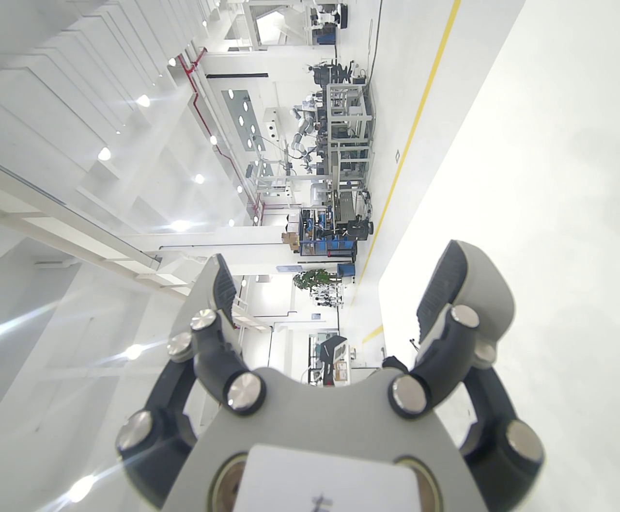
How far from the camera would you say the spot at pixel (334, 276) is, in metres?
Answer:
6.113 m
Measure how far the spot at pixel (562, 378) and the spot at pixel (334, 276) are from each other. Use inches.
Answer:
235.7 in
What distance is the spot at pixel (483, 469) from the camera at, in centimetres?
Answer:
5.4 cm
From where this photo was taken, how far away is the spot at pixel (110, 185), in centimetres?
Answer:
447.0 cm
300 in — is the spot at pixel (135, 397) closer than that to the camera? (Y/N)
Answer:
Y
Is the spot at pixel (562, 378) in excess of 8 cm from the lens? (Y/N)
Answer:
Y
